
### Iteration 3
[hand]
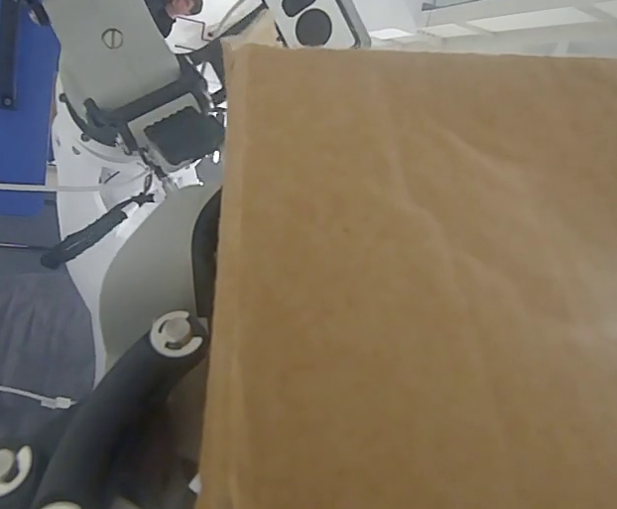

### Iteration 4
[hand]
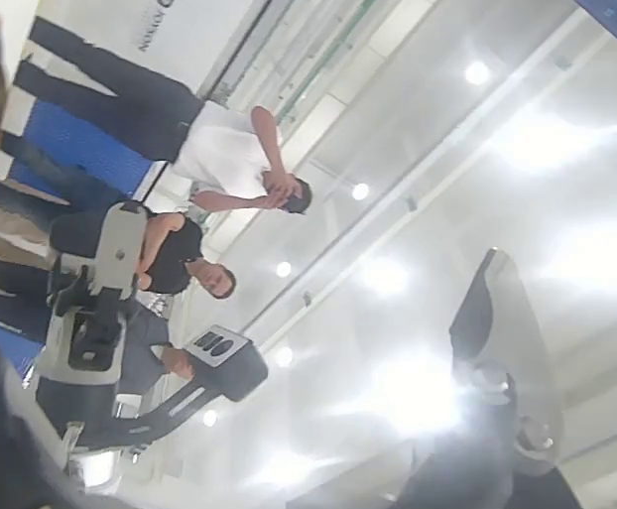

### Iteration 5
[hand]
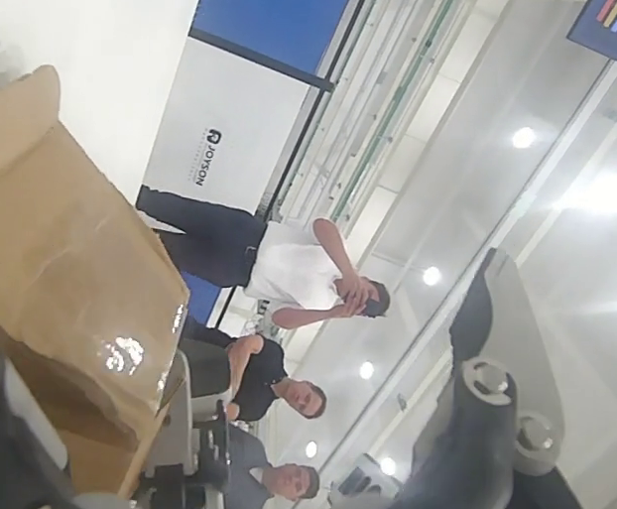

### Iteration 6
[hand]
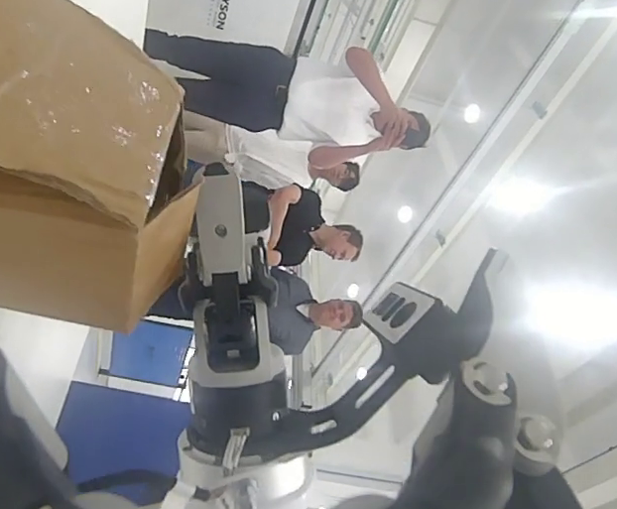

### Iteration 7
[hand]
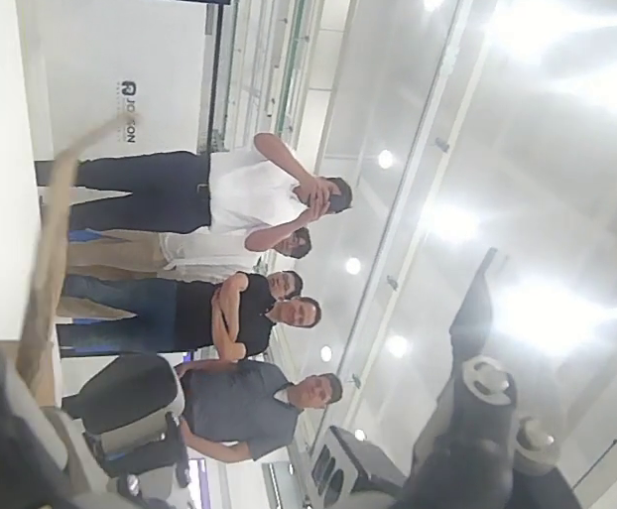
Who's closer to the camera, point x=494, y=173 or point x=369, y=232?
I'd say point x=494, y=173.

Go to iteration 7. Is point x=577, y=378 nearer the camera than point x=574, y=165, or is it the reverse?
Point x=574, y=165 is the nearer one.

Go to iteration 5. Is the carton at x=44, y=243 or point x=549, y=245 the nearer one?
Looks like the carton at x=44, y=243.

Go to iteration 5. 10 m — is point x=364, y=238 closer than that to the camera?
Yes.

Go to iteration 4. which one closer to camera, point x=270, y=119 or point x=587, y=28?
Point x=270, y=119, by the look of it.

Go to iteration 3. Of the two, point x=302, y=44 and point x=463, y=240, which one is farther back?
It's point x=302, y=44.

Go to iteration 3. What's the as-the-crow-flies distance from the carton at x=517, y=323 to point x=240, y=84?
Around 0.060 m.

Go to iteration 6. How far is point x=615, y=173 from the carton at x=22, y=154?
5.185 m or so.

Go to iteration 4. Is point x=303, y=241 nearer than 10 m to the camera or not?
Yes.

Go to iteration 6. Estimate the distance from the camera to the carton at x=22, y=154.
Roughly 0.118 m.

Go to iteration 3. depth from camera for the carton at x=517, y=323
The camera is 0.071 m from the carton at x=517, y=323.

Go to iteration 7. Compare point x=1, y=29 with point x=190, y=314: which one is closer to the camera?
Point x=1, y=29, I think.

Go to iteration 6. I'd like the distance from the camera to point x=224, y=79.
About 2.033 m from the camera.

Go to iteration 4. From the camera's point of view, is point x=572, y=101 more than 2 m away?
Yes.

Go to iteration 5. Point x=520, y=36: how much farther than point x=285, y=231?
Looks like 2.173 m.

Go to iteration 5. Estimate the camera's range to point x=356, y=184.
5.364 m from the camera.

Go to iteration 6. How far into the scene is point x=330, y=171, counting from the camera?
It's 2.382 m away.

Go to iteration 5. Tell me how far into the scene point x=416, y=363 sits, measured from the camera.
The camera is 5.365 m from point x=416, y=363.

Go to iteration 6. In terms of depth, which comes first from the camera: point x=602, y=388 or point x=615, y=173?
Looks like point x=615, y=173.

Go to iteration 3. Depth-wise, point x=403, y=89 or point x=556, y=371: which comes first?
Point x=556, y=371 is nearer the lens.

